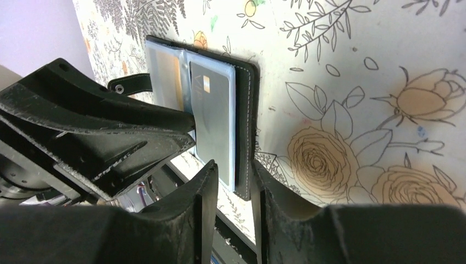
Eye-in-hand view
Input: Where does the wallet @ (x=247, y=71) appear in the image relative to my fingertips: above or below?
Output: In the image, the wallet @ (x=247, y=71) is above the fingertips.
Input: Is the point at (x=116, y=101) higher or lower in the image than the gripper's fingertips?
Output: The point at (x=116, y=101) is higher in the image.
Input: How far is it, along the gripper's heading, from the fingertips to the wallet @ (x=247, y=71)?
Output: About 0.032 meters along the axis.
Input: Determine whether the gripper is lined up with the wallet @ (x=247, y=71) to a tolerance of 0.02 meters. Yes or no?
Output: no
